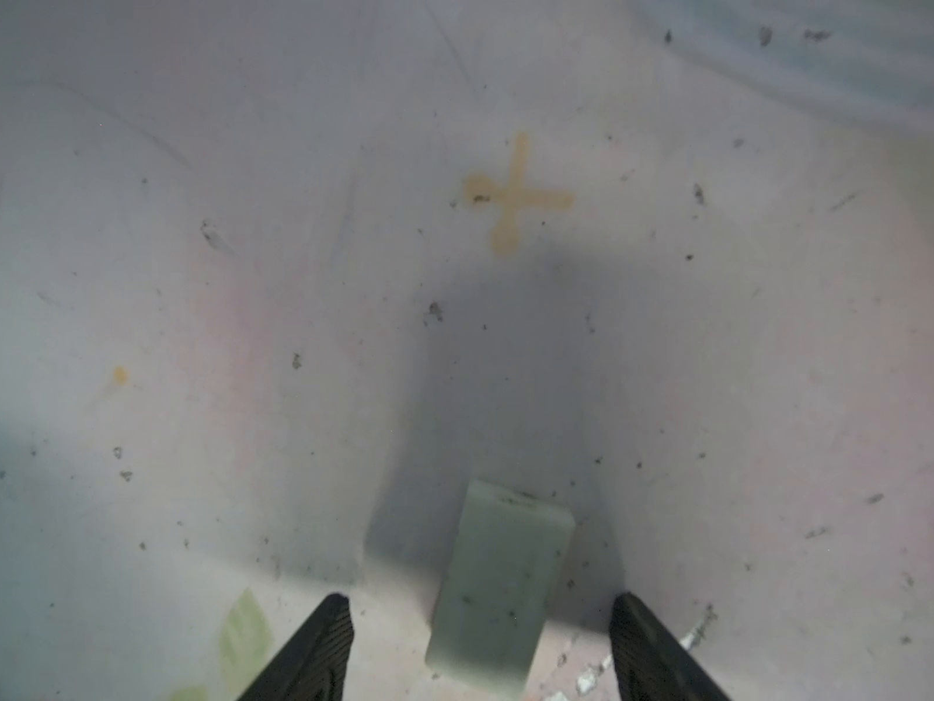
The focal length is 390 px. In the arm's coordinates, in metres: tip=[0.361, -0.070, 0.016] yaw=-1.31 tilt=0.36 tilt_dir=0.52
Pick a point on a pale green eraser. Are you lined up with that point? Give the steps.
Pale green eraser: at (498, 582)
Where the gripper would land: (479, 589)
Gap right in the picture ~ 0.005 m
Gap up in the picture ~ 0.005 m
Picture right, in the arm's axes = (cos(yaw), sin(yaw)) = (cos(-1.31), sin(-1.31)) = (0.258, -0.966)
Picture up, in the arm's axes = (-sin(yaw), cos(yaw)) = (0.966, 0.258)
Move = gap right * picture right + gap up * picture up = 0.005 * (0.258, -0.966) + 0.005 * (0.966, 0.258) = (0.006, -0.004) m
New position = tip + move = (0.361, -0.070) + (0.006, -0.004) = (0.367, -0.074) m
Distance to move = sqrt(0.006**2 + (-0.004)**2) = 0.007 m
Lined up (within 0.02 m)? 0.007 < 0.02, so yes
